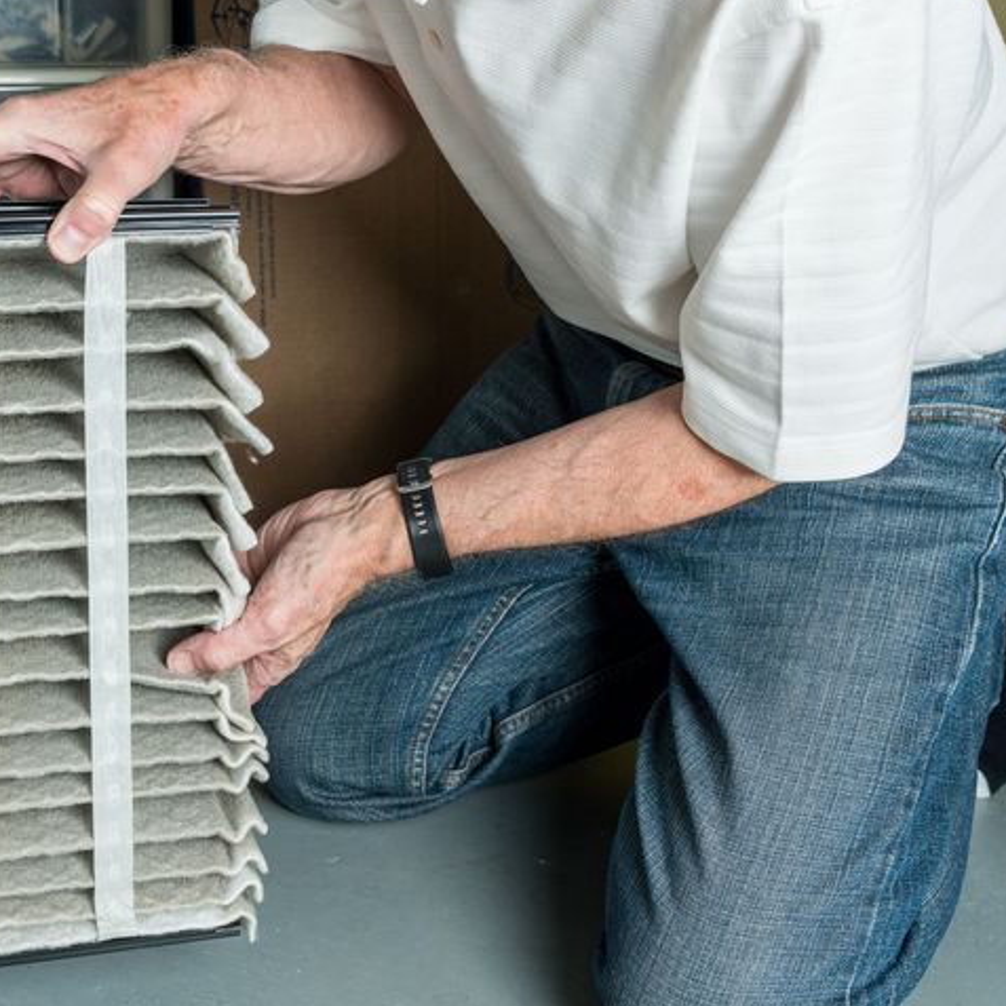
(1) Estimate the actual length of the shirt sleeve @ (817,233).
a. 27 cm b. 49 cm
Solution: a
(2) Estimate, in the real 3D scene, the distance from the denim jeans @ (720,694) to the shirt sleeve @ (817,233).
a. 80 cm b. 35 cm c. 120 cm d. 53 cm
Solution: b
